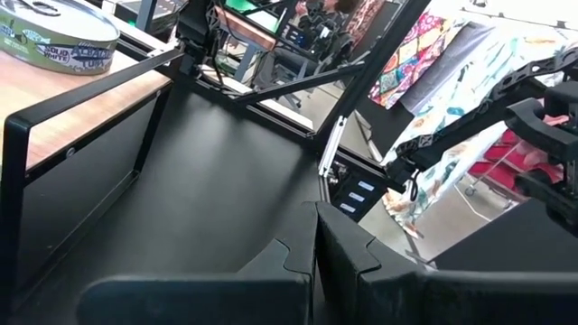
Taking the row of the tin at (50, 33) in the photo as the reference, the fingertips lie below it.
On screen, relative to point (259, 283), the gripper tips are higher.
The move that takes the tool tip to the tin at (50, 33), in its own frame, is 18.8cm left, 7.4cm up and 13.7cm forward.
